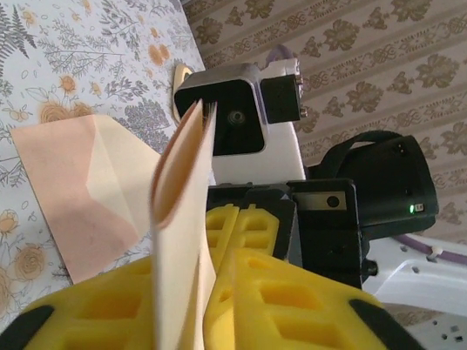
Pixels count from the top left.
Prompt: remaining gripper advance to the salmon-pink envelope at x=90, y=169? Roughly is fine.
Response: 256 mm

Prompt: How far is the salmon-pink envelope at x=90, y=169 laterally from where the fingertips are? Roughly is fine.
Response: Left: 119 mm

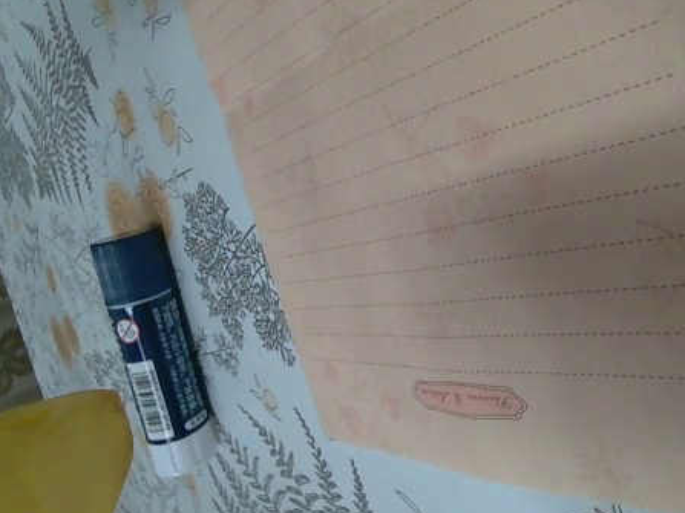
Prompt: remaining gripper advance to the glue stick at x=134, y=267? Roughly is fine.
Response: 123 mm

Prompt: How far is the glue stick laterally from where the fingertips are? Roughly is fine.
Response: Left: 109 mm

